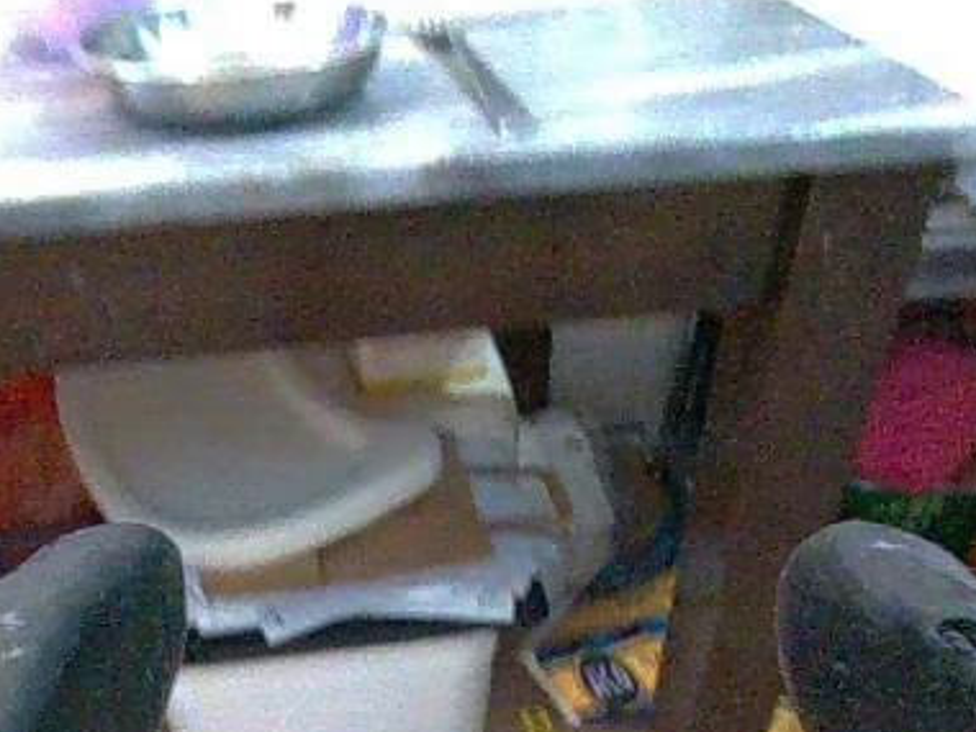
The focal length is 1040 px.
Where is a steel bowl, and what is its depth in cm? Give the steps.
Location: (286, 80)
Opposite edges: (80, 59), (376, 59)
Span in pixels = 376 - 80 = 296 px
Actual span ≈ 12.1 cm
Distance = focal length * actual span / span in pixels = 1040 * 12.1 / 296 = 42.5 cm
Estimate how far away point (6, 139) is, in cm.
43.9
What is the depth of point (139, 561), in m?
0.092
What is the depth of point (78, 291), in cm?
44.8
